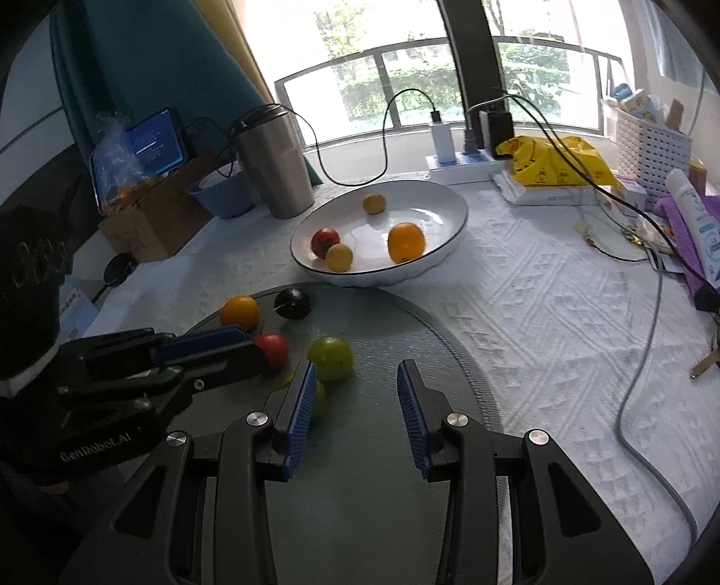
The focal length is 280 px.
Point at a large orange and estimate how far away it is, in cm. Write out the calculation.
Position in the image: (406, 240)
Edge pixels: (387, 246), (423, 236)
Apparent size = sqrt((423 - 387)**2 + (246 - 236)**2) = 37 px
Actual size ~ 3.1 cm
Depth = focal length * actual size / apparent size = 280 * 3.1 / 37 = 23.5 cm
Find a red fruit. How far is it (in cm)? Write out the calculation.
Position in the image: (326, 238)
Edge pixels: (313, 252), (334, 230)
Apparent size = sqrt((334 - 313)**2 + (252 - 230)**2) = 30 px
Actual size ~ 2.9 cm
Depth = focal length * actual size / apparent size = 280 * 2.9 / 30 = 27.1 cm
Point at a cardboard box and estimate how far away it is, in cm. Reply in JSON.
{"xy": [161, 222], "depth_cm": 39.7}
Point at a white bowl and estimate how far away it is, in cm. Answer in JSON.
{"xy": [426, 204], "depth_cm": 28.9}
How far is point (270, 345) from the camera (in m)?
0.179
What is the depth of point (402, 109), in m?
1.546
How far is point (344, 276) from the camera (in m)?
0.209
